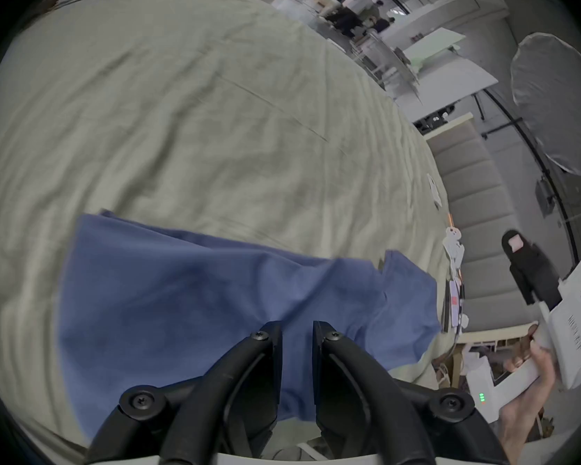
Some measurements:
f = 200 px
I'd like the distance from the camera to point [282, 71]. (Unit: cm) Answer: Roughly 25.1 centimeters
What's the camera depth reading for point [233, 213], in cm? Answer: Roughly 15.0 centimeters
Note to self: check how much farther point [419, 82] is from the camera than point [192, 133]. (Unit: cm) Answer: Roughly 203.8 centimeters
